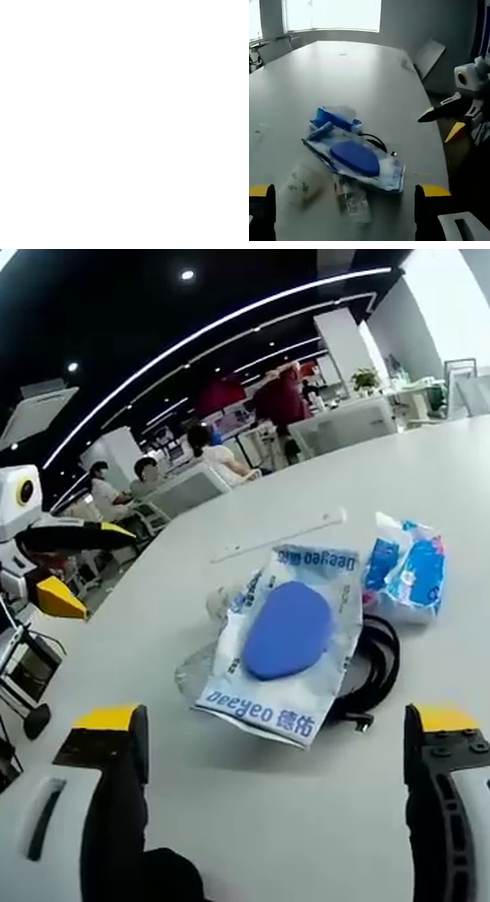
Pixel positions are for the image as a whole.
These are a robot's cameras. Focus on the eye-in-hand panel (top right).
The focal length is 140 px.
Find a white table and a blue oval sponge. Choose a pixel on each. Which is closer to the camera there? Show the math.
White table: pixel (365, 79), depth ≈ 67.6 cm
Blue oval sponge: pixel (354, 159), depth ≈ 27.4 cm
Depths: 27.4 < 67.6
Answer: blue oval sponge
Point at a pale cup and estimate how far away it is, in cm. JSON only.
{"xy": [301, 184], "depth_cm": 23.7}
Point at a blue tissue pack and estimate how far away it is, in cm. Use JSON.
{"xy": [334, 118], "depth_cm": 41.7}
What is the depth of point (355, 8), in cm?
152.4
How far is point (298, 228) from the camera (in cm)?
21.5
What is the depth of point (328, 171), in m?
0.321
